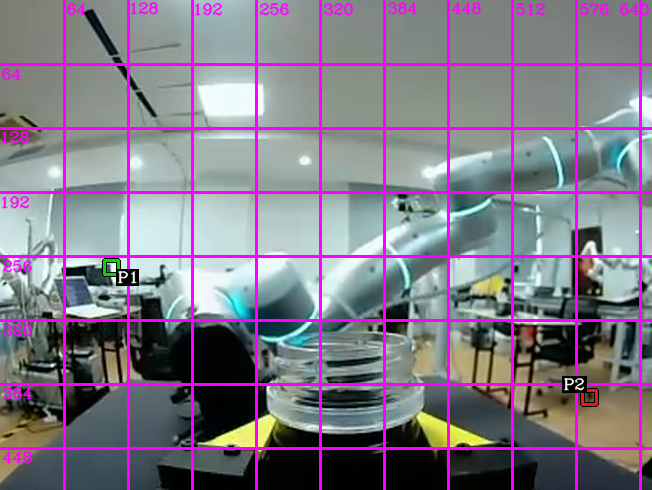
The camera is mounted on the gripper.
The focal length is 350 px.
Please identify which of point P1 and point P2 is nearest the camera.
Point P2

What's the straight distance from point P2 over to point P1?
6.09m

